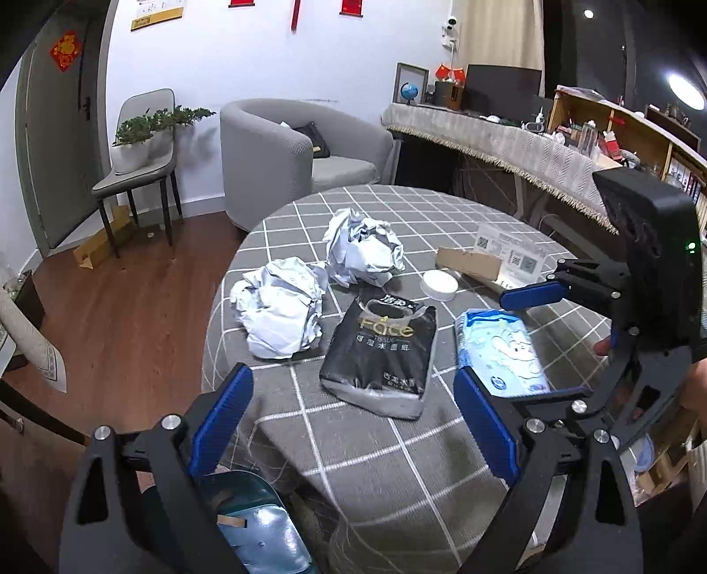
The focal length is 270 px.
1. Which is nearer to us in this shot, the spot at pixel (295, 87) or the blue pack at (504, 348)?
the blue pack at (504, 348)
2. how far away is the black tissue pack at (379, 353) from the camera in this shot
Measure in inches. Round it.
5 in
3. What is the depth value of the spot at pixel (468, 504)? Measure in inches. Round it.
4 in
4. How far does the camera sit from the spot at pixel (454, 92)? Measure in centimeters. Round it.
132 cm
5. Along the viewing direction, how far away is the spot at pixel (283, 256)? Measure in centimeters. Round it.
23 cm
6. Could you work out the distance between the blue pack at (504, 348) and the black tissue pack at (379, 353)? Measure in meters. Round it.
0.08 m
